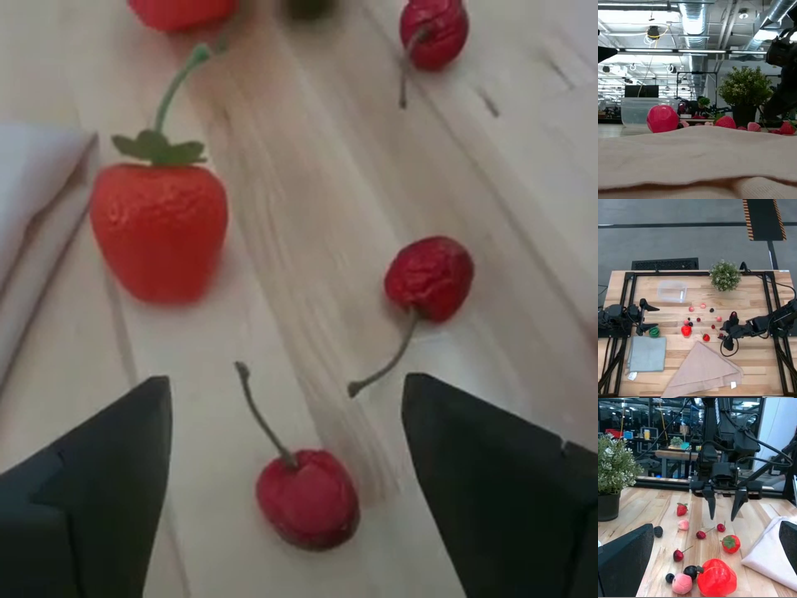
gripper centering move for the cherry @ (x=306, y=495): 0 centimetres to the right / 3 centimetres down
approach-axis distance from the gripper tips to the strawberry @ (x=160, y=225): 4 centimetres
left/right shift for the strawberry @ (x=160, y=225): 3 centimetres to the left
